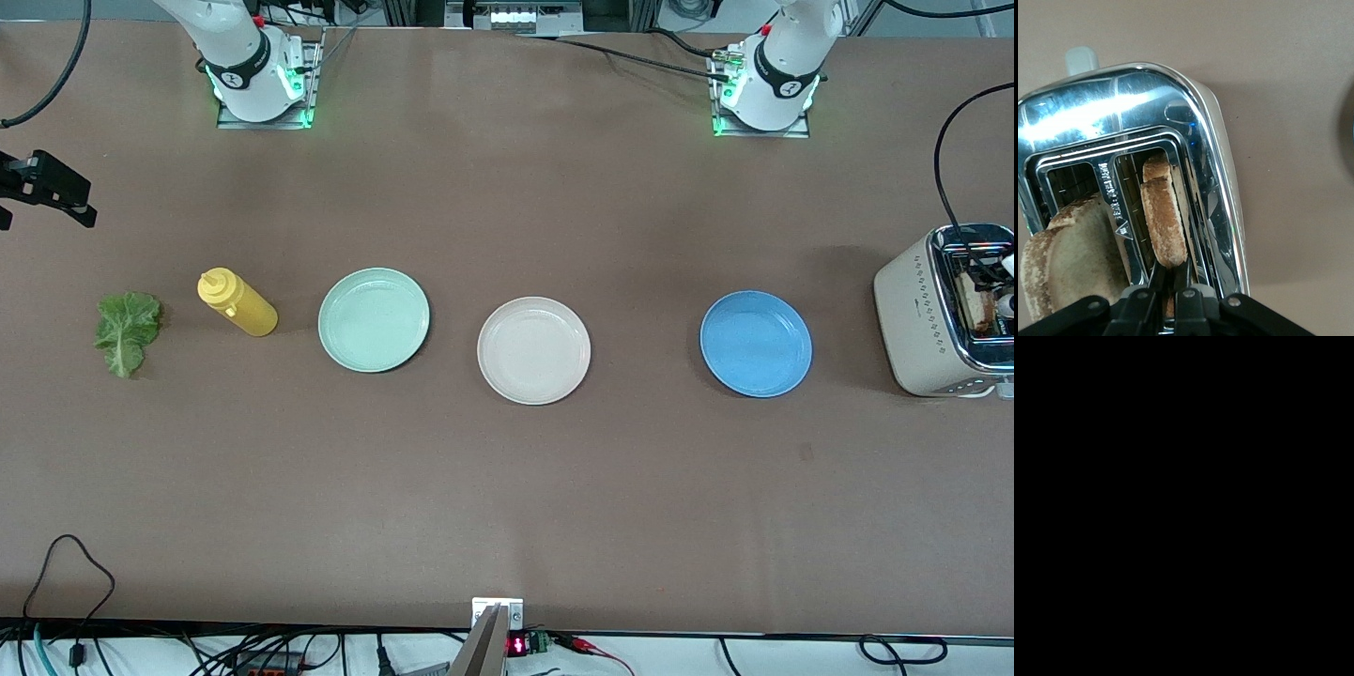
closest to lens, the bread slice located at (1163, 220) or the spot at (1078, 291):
the bread slice located at (1163, 220)
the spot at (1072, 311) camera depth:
0.105 metres
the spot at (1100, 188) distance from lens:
0.186 metres
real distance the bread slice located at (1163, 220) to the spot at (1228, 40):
0.255 metres
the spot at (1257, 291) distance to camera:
0.394 metres
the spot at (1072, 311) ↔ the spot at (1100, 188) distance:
0.093 metres
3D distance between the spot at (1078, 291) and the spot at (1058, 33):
0.319 metres
